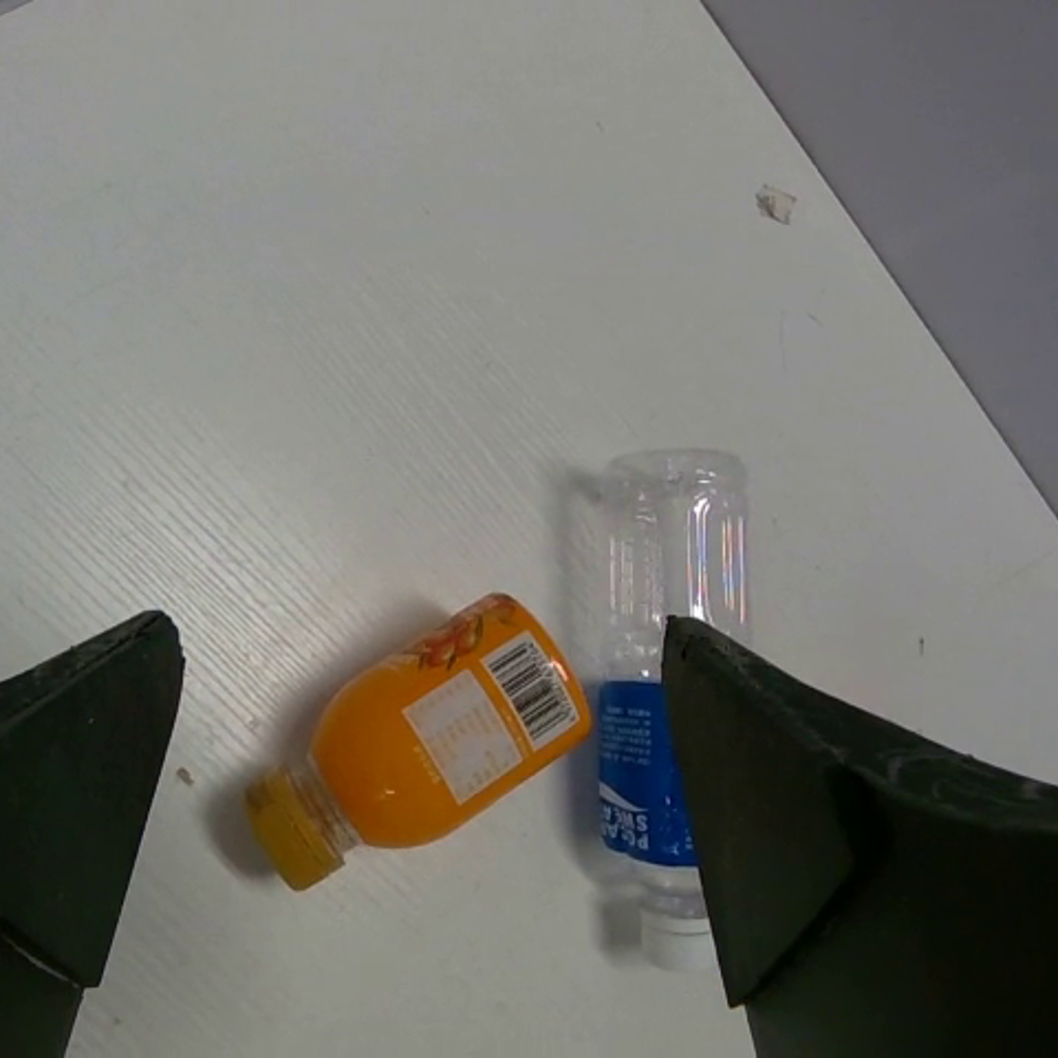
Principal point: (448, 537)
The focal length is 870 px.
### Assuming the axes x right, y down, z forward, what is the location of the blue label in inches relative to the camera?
3.0, 4.0, 13.2

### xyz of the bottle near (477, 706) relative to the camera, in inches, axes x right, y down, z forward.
0.4, 2.2, 11.1

